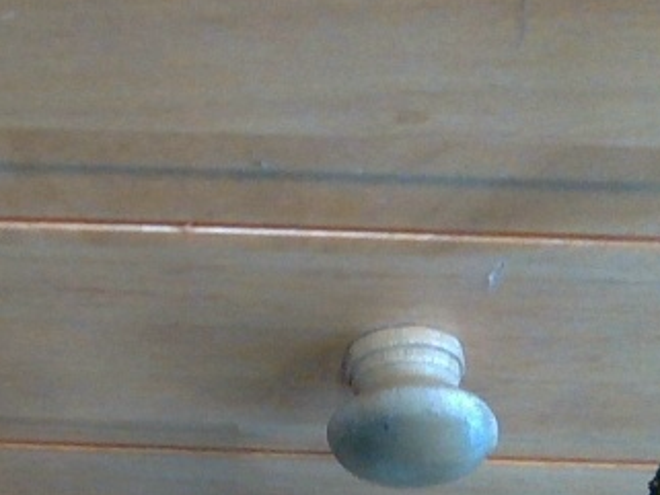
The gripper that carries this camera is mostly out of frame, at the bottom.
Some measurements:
In this image, the depth of the round knob at x=412, y=415 is roughly 4.4 inches.
Horizontally, the round knob at x=412, y=415 is offset from the gripper to the right.
